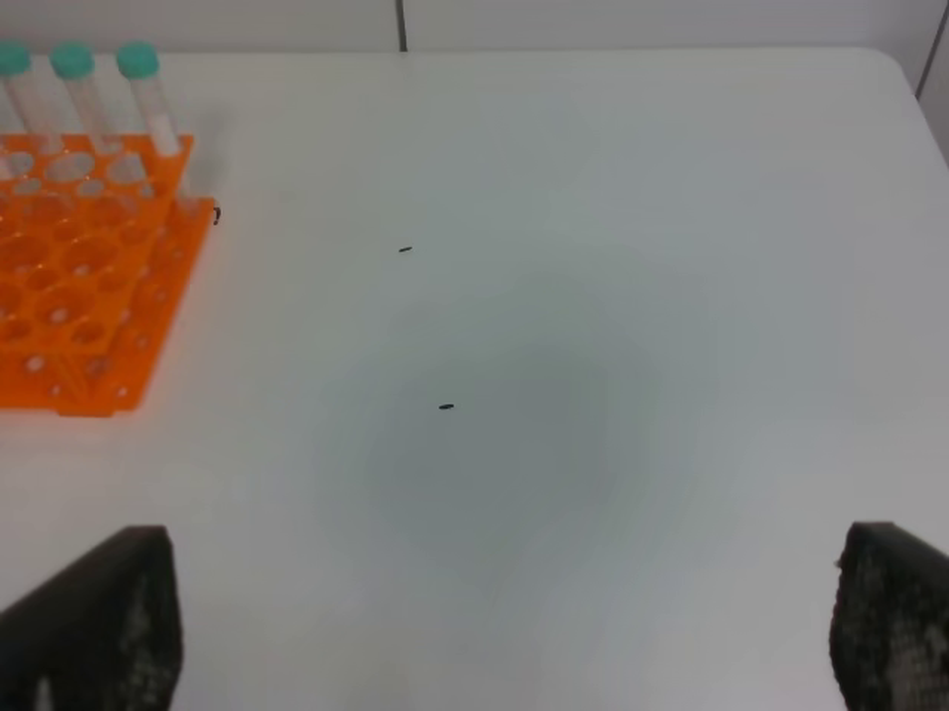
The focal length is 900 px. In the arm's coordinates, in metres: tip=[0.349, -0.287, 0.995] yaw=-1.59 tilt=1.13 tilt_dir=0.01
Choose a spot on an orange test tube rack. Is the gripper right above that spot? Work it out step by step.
Orange test tube rack: at (100, 248)
Where the gripper would land: below the picture
Offset right in the picture ≈ -0.205 m
Offset up in the picture ≈ 0.318 m
Picture right, in the arm's axes = (cos(yaw), sin(yaw)) = (cos(-1.59), sin(-1.59)) = (-0.019, -1.000)
Picture up, in the arm's axes = (-sin(yaw), cos(yaw)) = (1.000, -0.019)
Move = offset right * picture right + offset up * picture up = -0.205 * (-0.019, -1.000) + 0.318 * (1.000, -0.019) = (0.322, 0.199) m
New position = tip + move = (0.349, -0.287) + (0.322, 0.199) = (0.671, -0.088) m
Length of the move = sqrt(0.322^2 + 0.199^2) = 0.379 m
Lined up (within 0.02 m)? 0.379 >= 0.02, so no
